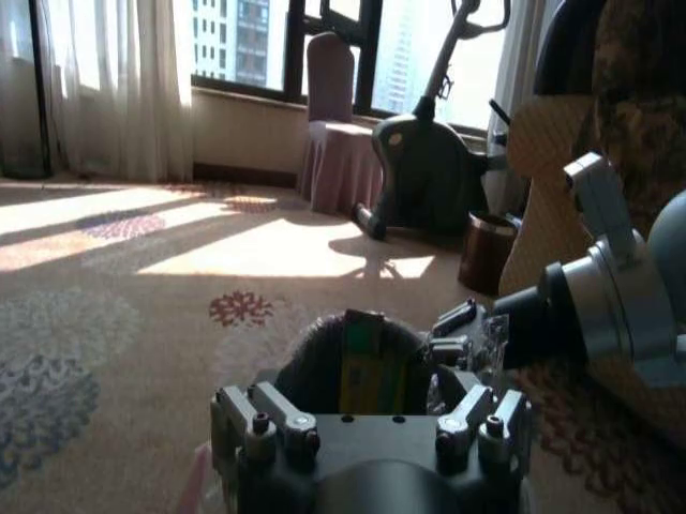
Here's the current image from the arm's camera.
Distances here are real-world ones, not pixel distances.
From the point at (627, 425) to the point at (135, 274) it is 1.63 meters.
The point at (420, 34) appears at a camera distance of 3.00 meters.
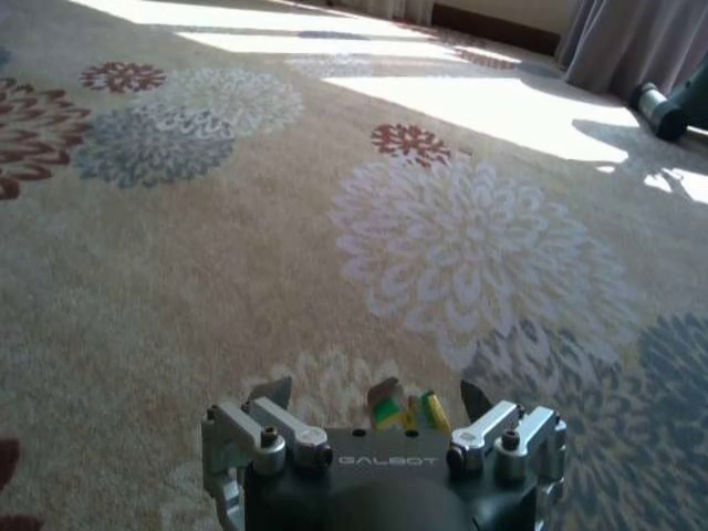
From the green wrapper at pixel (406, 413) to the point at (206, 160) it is 0.58 meters.
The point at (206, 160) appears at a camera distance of 0.75 meters.
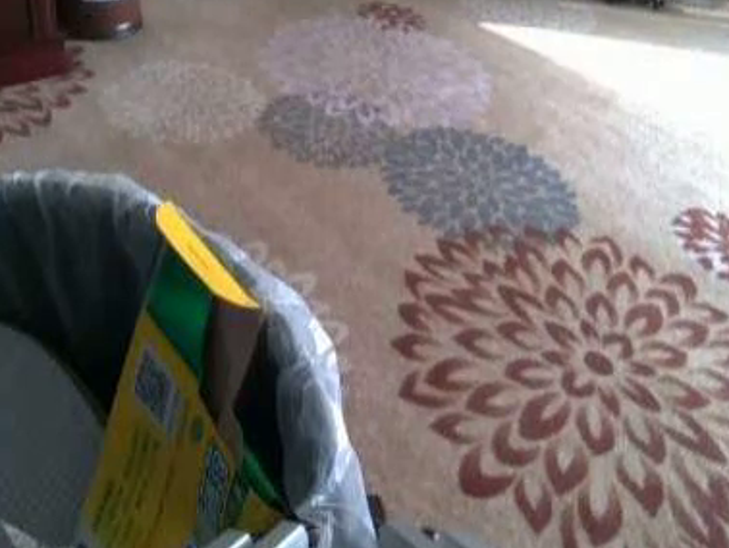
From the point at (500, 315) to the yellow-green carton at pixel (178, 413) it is 0.79 meters.
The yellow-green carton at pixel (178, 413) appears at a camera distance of 0.19 meters.
